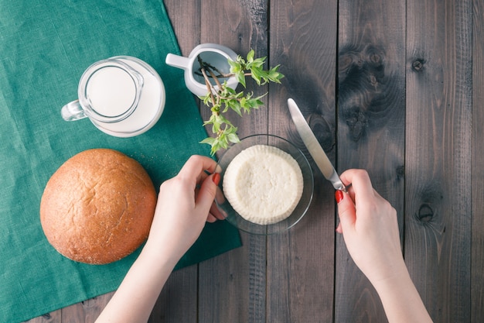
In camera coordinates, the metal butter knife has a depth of ninety-eight centimetres.
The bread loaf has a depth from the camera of ninety-three centimetres.
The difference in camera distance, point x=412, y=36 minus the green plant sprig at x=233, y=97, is fifteen centimetres.
